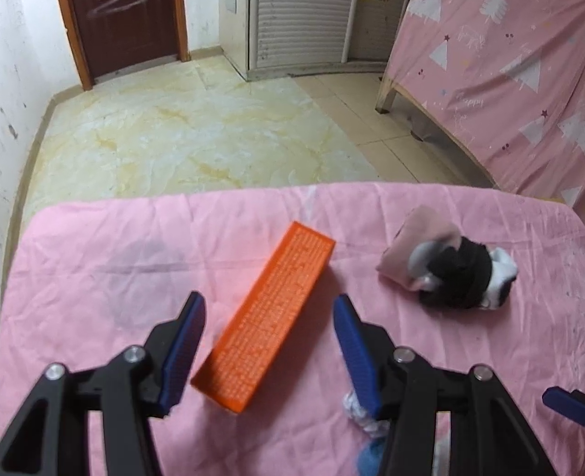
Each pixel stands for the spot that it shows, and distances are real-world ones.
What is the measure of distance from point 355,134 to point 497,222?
141.5 centimetres

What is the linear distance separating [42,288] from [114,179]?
4.116 ft

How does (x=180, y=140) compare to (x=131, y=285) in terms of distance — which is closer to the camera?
(x=131, y=285)

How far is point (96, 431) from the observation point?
3.53 inches

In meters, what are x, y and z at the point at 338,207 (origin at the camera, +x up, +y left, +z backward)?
(0.019, -0.029, -0.178)

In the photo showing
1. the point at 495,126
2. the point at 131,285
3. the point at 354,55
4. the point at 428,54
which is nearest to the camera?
the point at 131,285

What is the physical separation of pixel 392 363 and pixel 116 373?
81mm

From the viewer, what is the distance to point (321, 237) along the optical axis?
0.456 feet

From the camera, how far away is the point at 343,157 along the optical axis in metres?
1.357

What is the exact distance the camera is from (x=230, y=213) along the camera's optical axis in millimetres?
167

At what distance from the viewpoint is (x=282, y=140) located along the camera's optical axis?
1.374m

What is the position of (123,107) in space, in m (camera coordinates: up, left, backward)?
(0.845, 1.072, -1.449)

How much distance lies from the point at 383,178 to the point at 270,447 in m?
1.351

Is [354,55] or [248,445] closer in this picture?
[248,445]

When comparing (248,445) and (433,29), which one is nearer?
(248,445)

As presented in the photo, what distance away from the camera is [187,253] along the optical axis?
5.90 inches

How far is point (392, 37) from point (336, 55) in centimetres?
59.9

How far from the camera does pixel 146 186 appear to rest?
3.698 ft

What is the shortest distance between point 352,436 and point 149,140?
1535 mm

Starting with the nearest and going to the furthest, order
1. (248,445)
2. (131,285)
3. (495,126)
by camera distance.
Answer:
(248,445), (131,285), (495,126)

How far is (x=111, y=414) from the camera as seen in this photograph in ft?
0.158

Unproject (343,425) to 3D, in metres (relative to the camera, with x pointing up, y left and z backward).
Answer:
(-0.089, -0.026, -0.112)

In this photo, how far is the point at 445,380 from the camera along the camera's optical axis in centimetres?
7.2
